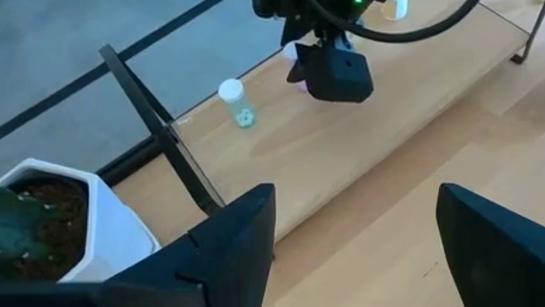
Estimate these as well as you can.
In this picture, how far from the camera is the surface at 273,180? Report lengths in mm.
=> That's 437 mm.
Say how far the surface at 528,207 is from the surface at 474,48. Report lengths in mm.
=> approx 195 mm
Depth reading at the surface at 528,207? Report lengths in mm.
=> The depth is 403 mm.
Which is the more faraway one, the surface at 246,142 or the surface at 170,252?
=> The surface at 246,142.
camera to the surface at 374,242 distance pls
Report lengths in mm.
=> The surface at 374,242 sits about 425 mm away.
